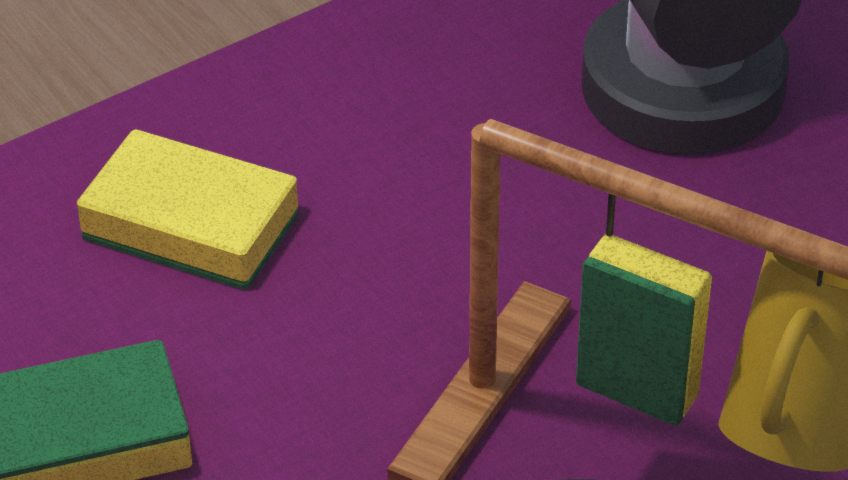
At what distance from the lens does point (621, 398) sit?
1234 millimetres

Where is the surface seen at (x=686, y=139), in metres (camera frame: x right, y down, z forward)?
(0.159, -0.061, 1.455)

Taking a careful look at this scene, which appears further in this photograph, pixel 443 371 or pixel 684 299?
pixel 443 371

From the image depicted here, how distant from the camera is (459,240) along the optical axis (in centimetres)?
141.7

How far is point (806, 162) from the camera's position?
4.801 feet

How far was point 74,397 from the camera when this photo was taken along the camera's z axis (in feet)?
4.23

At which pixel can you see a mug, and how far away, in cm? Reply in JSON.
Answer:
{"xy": [792, 370], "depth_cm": 112.6}

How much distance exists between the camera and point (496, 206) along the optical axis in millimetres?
1223

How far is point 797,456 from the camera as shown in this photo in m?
1.17

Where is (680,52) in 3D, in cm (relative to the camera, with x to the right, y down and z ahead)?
(15.1, -11.1, 141.2)

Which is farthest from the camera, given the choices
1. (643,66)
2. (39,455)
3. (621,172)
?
(643,66)

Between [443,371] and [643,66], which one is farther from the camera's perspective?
[643,66]

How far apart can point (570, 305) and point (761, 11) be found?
8.29 inches

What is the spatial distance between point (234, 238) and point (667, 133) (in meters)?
0.28

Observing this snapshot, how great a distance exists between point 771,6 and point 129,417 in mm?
450

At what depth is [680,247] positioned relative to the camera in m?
1.41

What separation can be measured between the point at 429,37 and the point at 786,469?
412 mm

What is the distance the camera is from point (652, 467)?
1.29m
